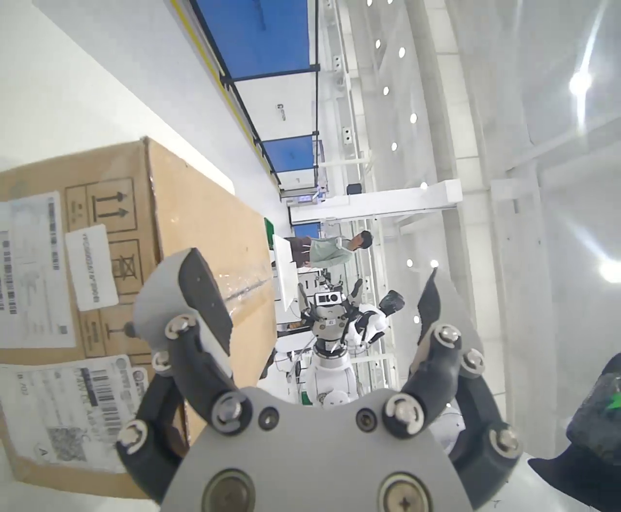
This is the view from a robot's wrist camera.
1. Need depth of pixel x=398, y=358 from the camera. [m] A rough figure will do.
6.5
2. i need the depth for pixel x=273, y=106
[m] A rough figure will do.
3.1
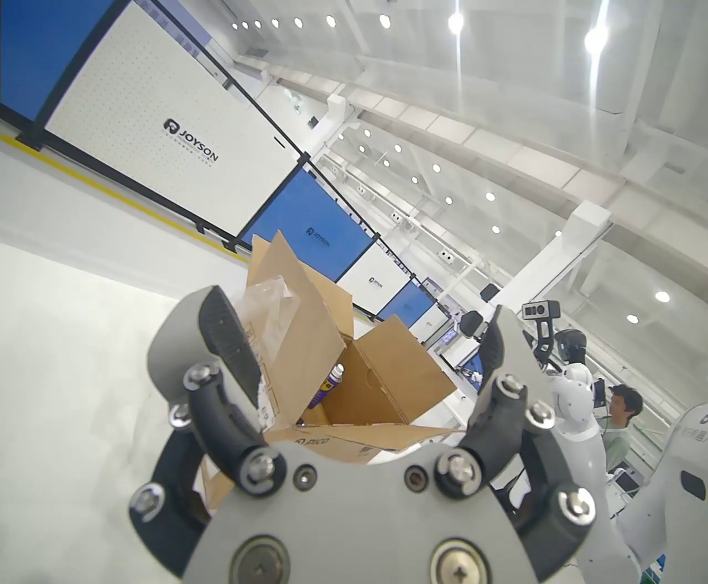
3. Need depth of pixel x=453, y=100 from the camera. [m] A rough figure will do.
8.0
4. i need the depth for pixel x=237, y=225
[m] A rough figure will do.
2.5
